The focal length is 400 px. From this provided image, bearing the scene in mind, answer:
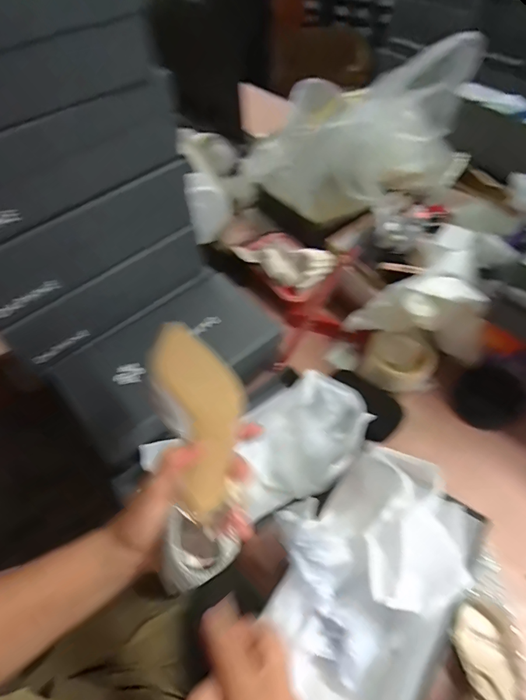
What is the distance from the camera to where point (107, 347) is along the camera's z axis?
24.94 inches

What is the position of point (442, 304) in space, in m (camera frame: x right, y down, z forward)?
(0.219, -0.055, 0.490)

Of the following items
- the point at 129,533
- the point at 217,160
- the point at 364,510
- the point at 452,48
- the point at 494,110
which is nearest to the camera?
the point at 129,533

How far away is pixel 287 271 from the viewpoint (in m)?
0.708

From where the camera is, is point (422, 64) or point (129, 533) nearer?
point (129, 533)

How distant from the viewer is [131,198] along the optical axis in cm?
50.0

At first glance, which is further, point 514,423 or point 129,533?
point 514,423

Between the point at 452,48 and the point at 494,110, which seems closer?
the point at 452,48

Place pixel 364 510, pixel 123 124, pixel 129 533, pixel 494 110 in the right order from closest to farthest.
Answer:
pixel 129 533, pixel 123 124, pixel 364 510, pixel 494 110

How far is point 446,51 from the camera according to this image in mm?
614

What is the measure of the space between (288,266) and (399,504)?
43.0cm

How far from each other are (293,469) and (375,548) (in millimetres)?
147

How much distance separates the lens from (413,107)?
667 millimetres

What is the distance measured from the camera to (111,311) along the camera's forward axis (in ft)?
1.905

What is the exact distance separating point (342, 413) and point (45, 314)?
40.6cm

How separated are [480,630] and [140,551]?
0.387 m

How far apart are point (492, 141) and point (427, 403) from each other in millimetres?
516

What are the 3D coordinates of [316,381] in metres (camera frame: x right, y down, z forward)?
(0.076, 0.044, 0.570)

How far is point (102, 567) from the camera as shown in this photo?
0.315 metres

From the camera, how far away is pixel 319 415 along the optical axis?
21.66 inches

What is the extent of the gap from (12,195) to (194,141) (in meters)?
0.556

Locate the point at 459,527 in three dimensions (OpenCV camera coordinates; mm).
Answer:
(213, 193, 436)

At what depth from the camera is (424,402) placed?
625 mm
